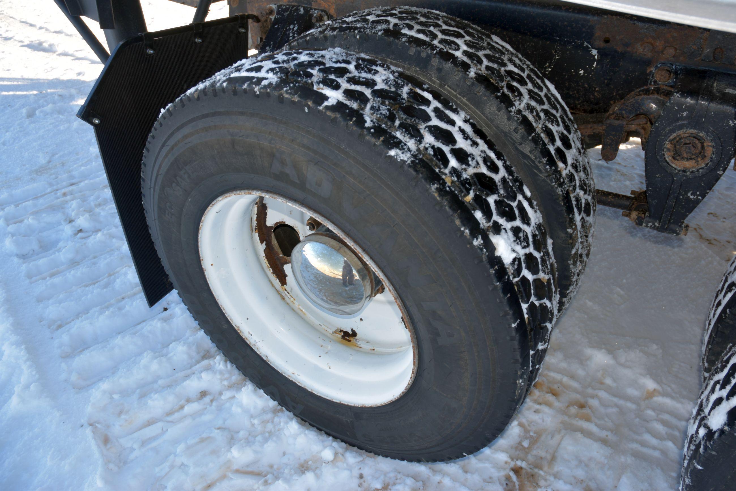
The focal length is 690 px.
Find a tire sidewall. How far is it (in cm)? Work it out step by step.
Pixel: (383, 229)
Edge pixels: (183, 103), (509, 418)
Span in the image = √((509 − 183)² + (418 − 103)²) = 453 px
Real span ≈ 101.0 cm
Depth = focal length × real span / span in the image = 690 × 101.0 / 453 = 153.8 cm
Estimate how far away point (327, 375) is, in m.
1.930
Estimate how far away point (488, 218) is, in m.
1.441
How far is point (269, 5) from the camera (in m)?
2.140
